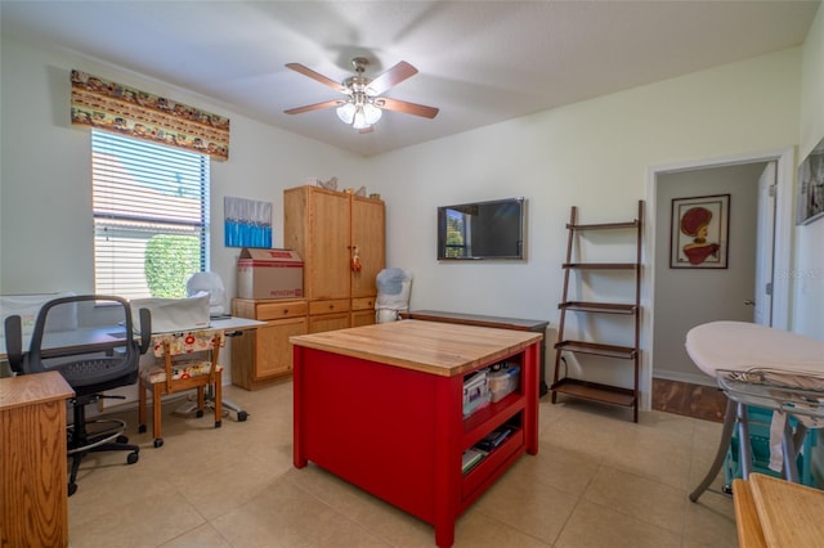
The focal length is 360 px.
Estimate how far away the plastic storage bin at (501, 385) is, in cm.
208.4
